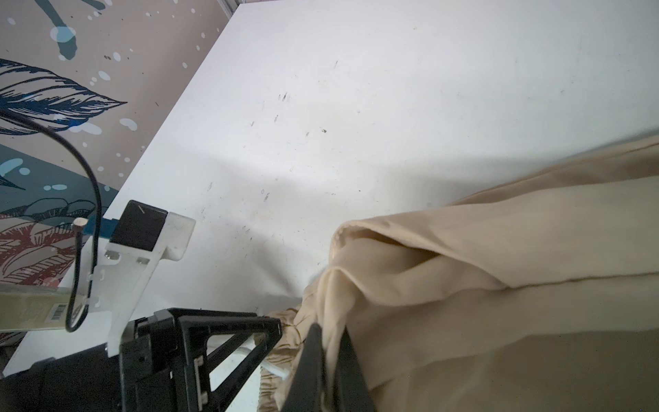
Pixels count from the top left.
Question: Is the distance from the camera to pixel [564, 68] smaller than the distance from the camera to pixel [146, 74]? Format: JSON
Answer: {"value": true}

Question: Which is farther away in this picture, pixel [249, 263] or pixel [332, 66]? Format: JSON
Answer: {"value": "pixel [332, 66]"}

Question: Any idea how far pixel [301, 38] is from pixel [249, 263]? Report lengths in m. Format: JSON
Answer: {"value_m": 0.351}

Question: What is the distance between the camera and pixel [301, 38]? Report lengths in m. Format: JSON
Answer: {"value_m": 0.391}

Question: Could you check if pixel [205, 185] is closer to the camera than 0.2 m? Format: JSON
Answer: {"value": false}

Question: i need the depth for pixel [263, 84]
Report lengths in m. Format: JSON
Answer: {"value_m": 0.376}

